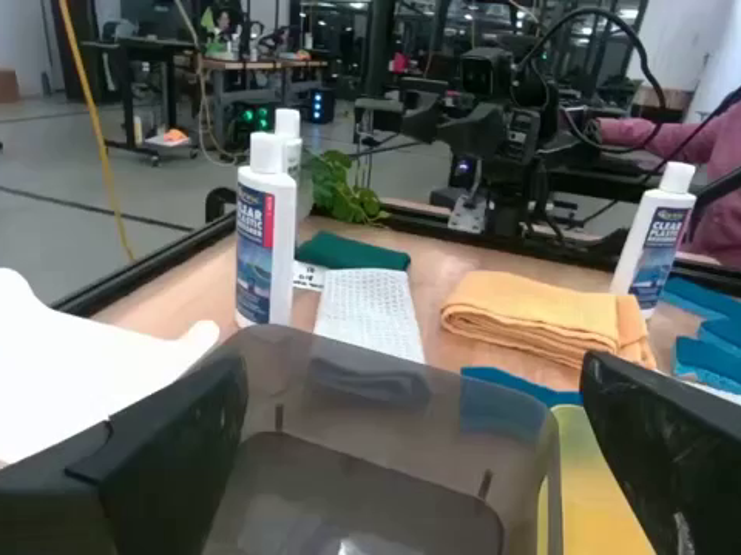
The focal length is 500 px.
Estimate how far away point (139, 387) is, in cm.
34.9
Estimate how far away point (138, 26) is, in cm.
410.9
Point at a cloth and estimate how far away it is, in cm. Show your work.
Position in the image: (510, 310)
Endpoints: (445, 303), (647, 340)
Size in pixels = sqrt((647 - 445)^2 + (340 - 303)^2) = 205 px
Real size: about 19.4 cm
Depth = focal length * real size / size in pixels = 500 * 19.4 / 205 = 47.3 cm
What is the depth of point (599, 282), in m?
0.669
